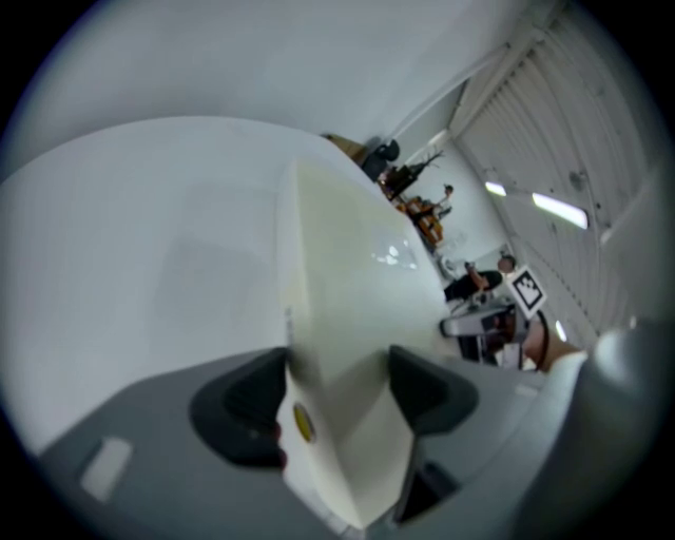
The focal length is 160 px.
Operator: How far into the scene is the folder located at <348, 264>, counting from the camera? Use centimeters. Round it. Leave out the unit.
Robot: 12
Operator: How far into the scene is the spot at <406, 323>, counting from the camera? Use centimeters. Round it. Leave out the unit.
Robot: 12
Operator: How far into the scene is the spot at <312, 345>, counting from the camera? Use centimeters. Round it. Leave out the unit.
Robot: 8
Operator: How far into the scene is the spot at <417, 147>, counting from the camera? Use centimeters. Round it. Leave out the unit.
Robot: 265
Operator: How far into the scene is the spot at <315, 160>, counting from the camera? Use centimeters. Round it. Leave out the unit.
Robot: 30
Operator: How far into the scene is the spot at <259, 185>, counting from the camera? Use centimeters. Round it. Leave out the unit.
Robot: 18
